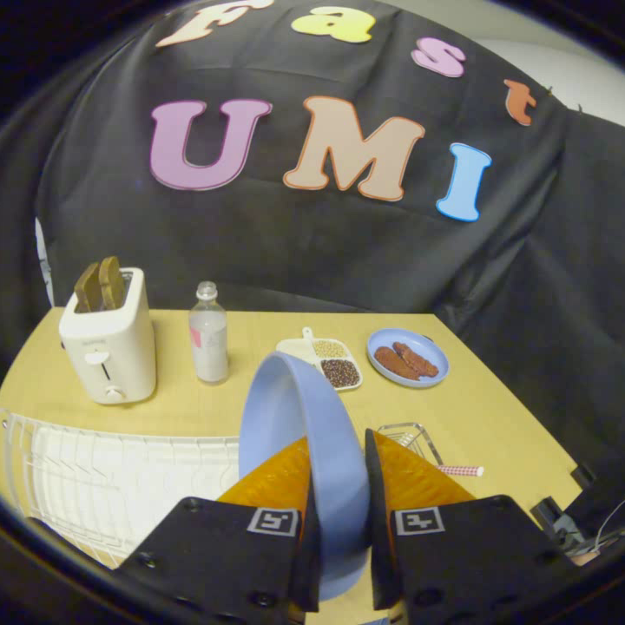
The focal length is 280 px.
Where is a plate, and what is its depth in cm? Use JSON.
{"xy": [391, 335], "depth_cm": 69.3}
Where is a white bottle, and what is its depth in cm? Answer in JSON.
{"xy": [207, 315], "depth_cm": 39.5}
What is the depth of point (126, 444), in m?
0.279
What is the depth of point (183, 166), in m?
0.523
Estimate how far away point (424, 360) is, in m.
0.630
